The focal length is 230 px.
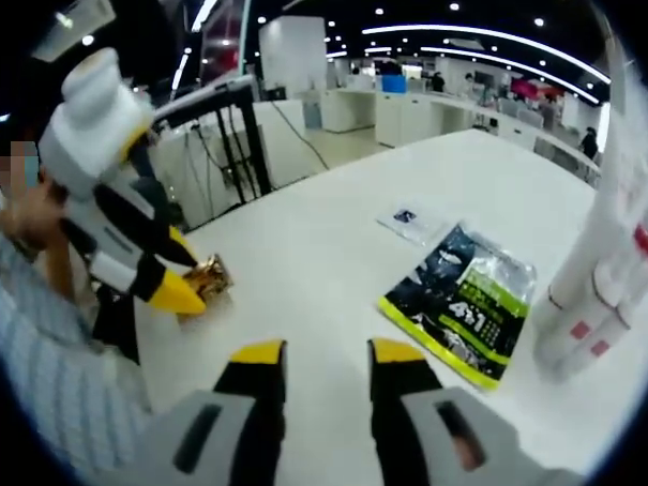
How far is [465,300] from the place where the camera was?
160 mm

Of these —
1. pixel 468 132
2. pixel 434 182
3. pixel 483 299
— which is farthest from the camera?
pixel 468 132

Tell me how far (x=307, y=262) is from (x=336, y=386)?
0.400 feet

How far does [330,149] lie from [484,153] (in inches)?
96.60

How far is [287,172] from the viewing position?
1.972m

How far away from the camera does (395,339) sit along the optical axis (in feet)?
0.493

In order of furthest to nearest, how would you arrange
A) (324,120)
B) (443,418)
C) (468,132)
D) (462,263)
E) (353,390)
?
(324,120), (468,132), (462,263), (353,390), (443,418)

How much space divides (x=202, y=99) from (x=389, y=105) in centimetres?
267.3

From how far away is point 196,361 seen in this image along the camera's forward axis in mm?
144

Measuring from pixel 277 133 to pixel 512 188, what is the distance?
182.0 cm

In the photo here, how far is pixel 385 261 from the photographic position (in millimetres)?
211

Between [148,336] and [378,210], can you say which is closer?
[148,336]

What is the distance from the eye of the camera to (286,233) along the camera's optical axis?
0.259 meters

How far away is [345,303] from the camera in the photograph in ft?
0.591

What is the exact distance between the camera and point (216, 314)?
180 mm

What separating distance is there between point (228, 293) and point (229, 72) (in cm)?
35.5

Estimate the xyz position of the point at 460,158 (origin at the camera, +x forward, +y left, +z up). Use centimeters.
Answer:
(41.1, -30.4, 18.9)

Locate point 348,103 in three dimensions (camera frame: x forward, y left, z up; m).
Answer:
(3.037, -0.378, 2.203)

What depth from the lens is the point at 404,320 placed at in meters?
0.158

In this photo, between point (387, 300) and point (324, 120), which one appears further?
point (324, 120)

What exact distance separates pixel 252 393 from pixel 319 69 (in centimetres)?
448.1

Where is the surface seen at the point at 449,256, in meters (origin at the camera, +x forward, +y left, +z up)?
(0.200, -0.125, -0.013)

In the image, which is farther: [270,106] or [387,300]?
[270,106]
